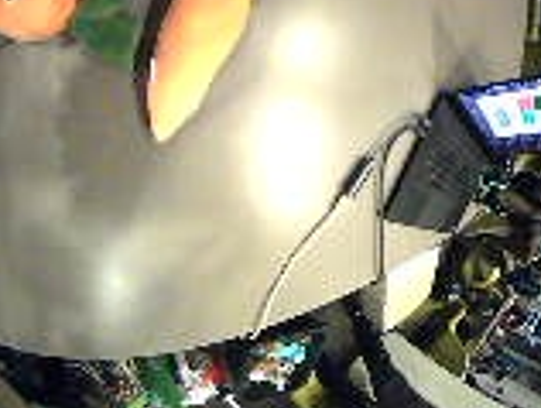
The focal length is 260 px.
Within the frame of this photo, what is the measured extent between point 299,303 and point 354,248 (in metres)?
0.129

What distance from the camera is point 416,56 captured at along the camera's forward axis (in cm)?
30.6

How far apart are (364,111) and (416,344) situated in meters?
3.038

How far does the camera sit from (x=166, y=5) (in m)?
0.183

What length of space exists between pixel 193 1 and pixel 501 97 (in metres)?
0.465

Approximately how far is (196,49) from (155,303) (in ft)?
0.955

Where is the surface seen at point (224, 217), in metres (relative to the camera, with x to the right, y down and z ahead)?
(-0.053, 0.016, 0.309)

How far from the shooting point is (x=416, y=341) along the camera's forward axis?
247.8cm

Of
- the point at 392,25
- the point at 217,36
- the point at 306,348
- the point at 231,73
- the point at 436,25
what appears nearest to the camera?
the point at 217,36

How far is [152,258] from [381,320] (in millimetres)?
1521

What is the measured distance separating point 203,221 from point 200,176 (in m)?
0.052

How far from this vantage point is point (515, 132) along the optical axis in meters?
0.370

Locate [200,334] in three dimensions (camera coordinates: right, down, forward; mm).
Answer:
(-107, 188, 375)

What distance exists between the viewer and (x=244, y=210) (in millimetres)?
315

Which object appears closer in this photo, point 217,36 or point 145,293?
point 217,36

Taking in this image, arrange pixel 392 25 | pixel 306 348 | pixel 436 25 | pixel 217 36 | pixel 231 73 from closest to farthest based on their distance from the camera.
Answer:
pixel 217 36 → pixel 231 73 → pixel 392 25 → pixel 436 25 → pixel 306 348

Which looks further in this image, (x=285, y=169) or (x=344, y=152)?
(x=344, y=152)

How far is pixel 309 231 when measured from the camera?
0.373 m

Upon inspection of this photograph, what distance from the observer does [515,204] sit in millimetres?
1004

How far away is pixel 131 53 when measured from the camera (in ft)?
0.600

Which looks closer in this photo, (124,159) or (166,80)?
(166,80)

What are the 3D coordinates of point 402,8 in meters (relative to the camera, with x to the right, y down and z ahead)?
(0.173, -0.270, 0.257)

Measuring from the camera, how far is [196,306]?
0.351 metres
